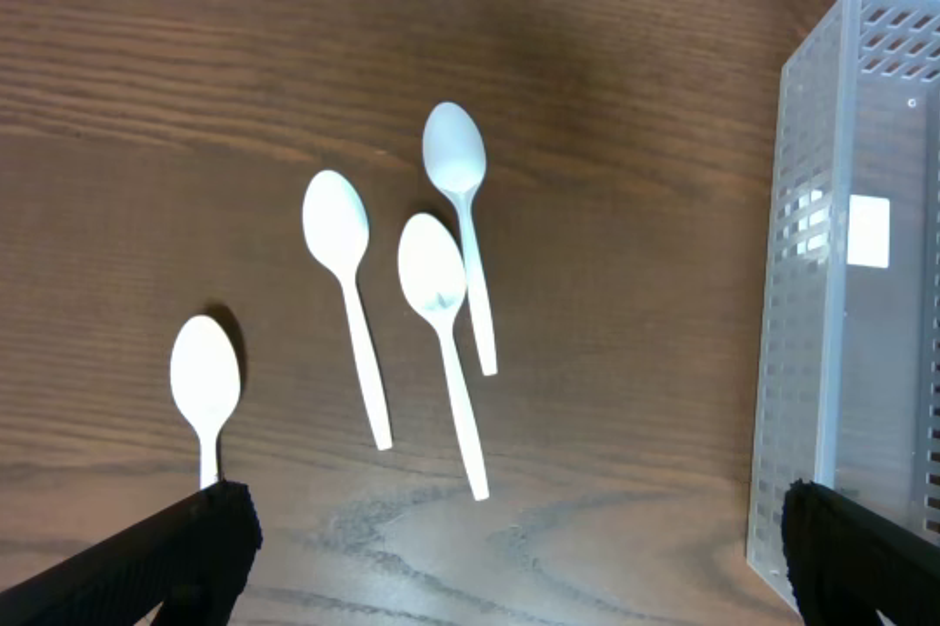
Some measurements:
Moving forward 9.3cm along where it's aimed, does the hand stay short of the white plastic spoon at pixel (204, 362)?
Yes
Which side would I find the white plastic spoon at pixel (204, 362) on relative to my fingers, left or right?
Left
